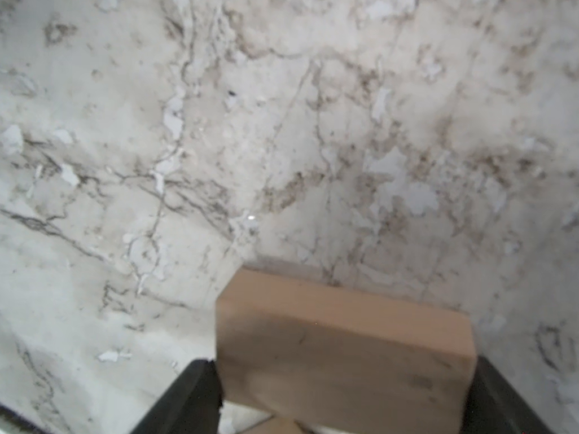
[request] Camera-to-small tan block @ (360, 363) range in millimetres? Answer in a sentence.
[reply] The estimated depth of the small tan block @ (360, 363) from the camera is 83 millimeters.
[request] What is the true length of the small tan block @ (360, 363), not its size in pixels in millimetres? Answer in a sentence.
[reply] The actual length of the small tan block @ (360, 363) is close to 57 millimeters.
